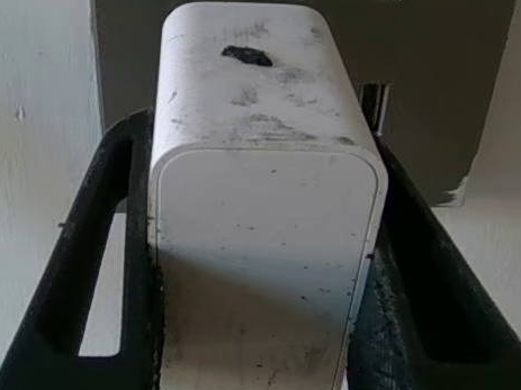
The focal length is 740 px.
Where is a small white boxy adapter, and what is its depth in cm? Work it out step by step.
Location: (265, 173)
Endpoints: (152, 222), (379, 222)
Size in pixels = 379 − 152 = 227 px
True size ≈ 3.0 cm
Depth = focal length × true size / size in pixels = 740 × 3.0 / 227 = 9.8 cm
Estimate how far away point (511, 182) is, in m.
0.195
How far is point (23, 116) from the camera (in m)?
0.184
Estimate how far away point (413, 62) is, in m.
0.171
